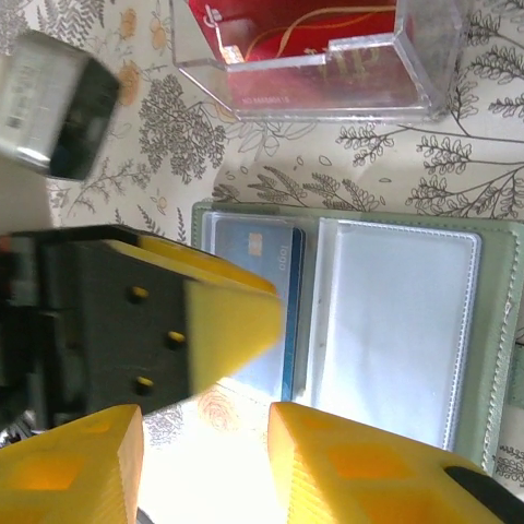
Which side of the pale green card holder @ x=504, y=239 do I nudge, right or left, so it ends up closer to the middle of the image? right
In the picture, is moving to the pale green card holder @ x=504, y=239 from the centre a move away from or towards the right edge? towards
